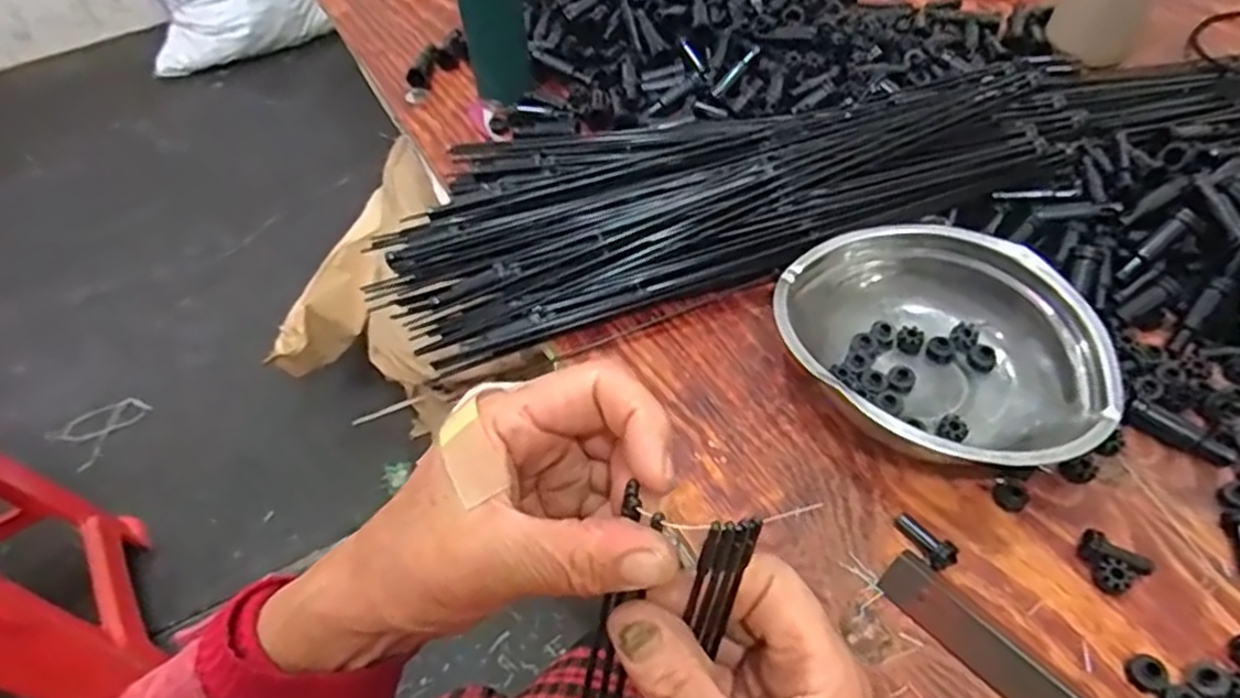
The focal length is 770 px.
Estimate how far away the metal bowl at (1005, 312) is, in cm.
52.6
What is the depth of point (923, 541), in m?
0.460
